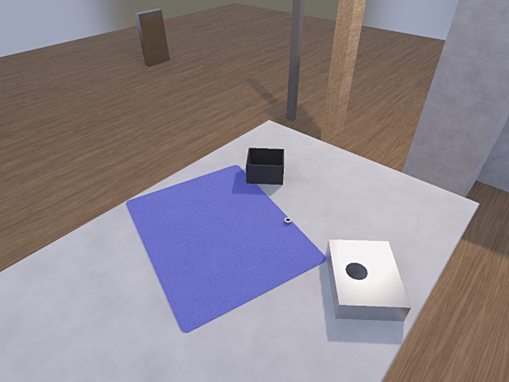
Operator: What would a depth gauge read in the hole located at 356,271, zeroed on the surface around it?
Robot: 0.025 meters
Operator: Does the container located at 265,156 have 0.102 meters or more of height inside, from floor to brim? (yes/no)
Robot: no
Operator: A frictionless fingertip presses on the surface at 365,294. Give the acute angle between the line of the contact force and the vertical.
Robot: 0 degrees
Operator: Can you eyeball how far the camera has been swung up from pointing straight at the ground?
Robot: 51 degrees
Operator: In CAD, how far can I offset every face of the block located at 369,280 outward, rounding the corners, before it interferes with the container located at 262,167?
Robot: 0.203 meters
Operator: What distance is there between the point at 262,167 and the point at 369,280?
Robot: 0.321 meters
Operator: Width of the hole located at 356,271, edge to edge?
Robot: 0.034 meters
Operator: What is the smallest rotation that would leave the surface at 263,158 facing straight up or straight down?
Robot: 90 degrees
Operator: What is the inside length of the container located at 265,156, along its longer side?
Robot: 0.076 meters
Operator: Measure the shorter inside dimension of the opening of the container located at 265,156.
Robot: 0.064 meters
